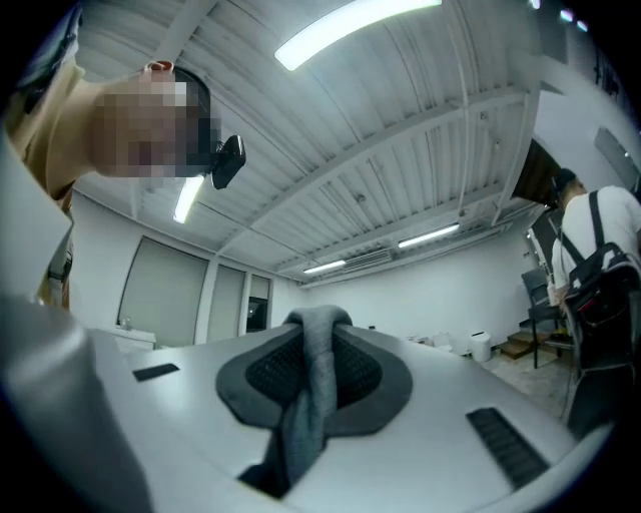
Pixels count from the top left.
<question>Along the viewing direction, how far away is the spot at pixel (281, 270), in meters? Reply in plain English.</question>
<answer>4.08 m, roughly.</answer>
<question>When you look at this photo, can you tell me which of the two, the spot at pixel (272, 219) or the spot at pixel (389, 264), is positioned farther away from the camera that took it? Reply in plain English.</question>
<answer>It would be the spot at pixel (389, 264).</answer>
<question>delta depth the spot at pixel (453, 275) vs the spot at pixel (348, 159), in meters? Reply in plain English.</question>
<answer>The spot at pixel (453, 275) is 1.48 m farther back.</answer>
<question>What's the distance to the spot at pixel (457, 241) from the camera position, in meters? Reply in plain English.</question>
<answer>The depth is 2.73 m.</answer>
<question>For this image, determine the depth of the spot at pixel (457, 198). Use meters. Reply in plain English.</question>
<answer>That's 1.98 m.</answer>
